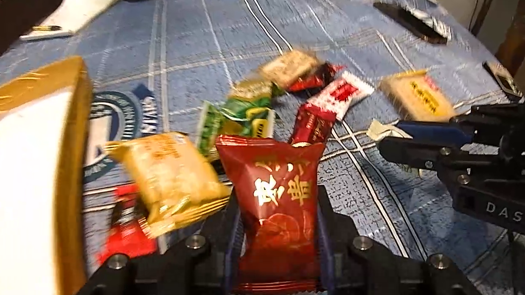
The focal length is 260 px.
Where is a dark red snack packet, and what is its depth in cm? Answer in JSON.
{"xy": [311, 127], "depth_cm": 21.4}
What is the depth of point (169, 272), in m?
0.06
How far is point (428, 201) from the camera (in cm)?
18.4
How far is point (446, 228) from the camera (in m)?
0.17
